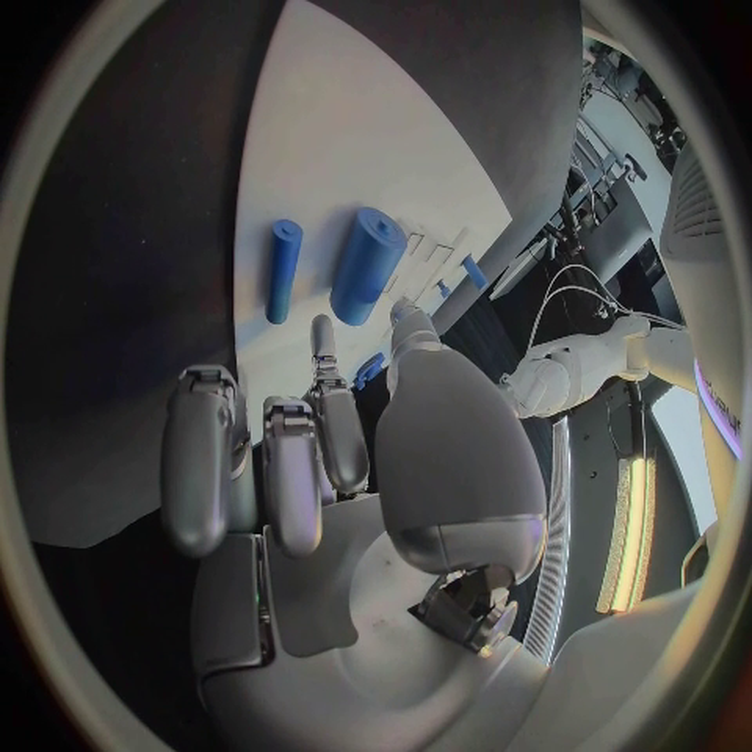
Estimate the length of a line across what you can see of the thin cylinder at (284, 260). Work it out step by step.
Actual size ≈ 4.9 cm
Edges: (281, 324), (287, 219)
Size in pixels = √((287 - 281)² + (324 - 219)²) = 105 px
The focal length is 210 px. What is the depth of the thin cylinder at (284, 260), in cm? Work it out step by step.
Depth = focal length · actual size / size in pixels = 210 · 4.9 / 105 = 9.8 cm
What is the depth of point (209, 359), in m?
0.118
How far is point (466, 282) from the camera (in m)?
0.415
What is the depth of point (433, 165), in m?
0.108
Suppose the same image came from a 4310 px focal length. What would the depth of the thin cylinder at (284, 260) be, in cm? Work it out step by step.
Depth = focal length · actual size / size in pixels = 4310 · 4.9 / 105 = 201.1 cm
